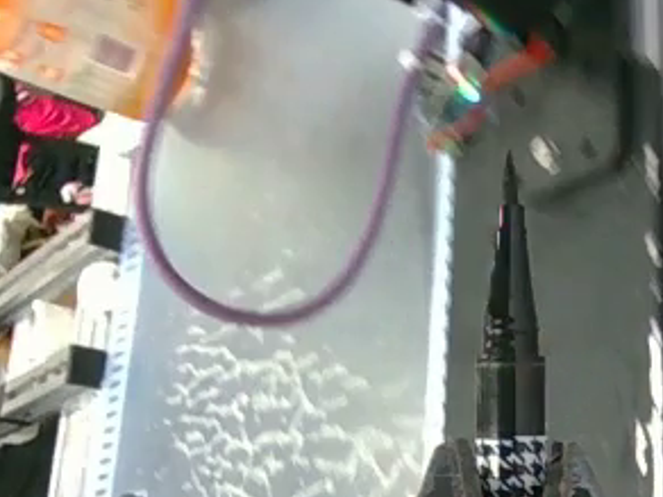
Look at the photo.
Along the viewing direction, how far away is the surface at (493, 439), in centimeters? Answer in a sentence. Looking through the camera, the surface at (493, 439) is about 12.4 cm away.
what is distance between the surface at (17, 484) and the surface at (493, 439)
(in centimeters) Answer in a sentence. A string stretched from the surface at (17, 484) to the surface at (493, 439) would measure 85.2 cm.
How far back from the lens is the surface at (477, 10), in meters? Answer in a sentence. Along the camera's viewing axis, the surface at (477, 10) is 0.405 m out.
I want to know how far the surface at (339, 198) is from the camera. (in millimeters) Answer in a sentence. The range from the camera to the surface at (339, 198) is 544 mm.
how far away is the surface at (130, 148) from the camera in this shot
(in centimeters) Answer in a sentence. The surface at (130, 148) sits 82.9 cm from the camera.
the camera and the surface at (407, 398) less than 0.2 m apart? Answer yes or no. No
